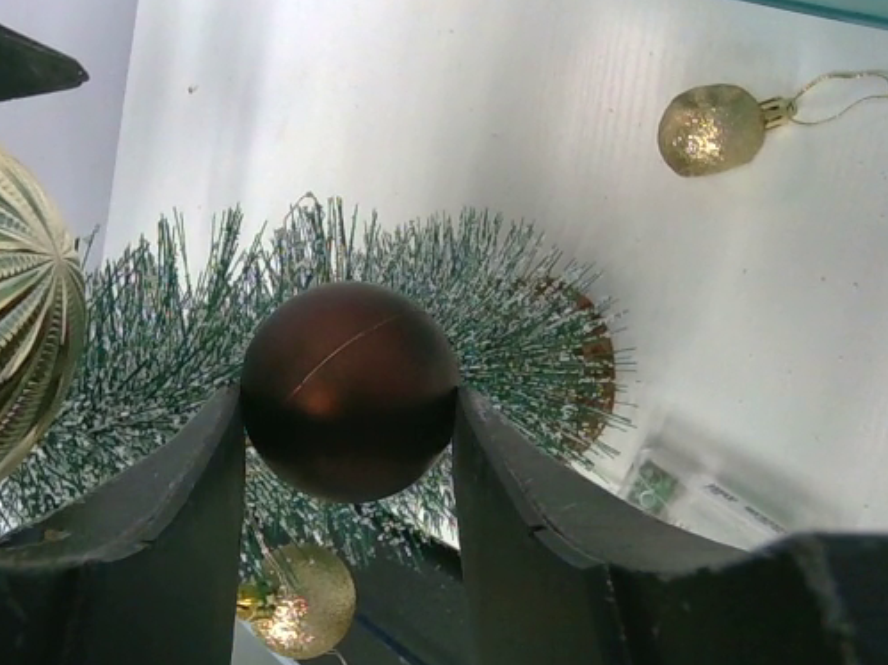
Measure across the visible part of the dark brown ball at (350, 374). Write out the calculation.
Actual size: about 4.5 cm
Endpoints: (333, 500), (364, 283)
Apparent size = sqrt((364 - 333)^2 + (500 - 283)^2) = 219 px
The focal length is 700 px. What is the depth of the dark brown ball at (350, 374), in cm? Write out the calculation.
Depth = focal length * actual size / apparent size = 700 * 4.5 / 219 = 14.4 cm
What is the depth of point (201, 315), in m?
0.203
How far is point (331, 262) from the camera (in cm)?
24.5
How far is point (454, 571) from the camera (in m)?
0.377
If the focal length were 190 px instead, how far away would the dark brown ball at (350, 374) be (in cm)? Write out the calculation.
Depth = focal length * actual size / apparent size = 190 * 4.5 / 219 = 3.9 cm
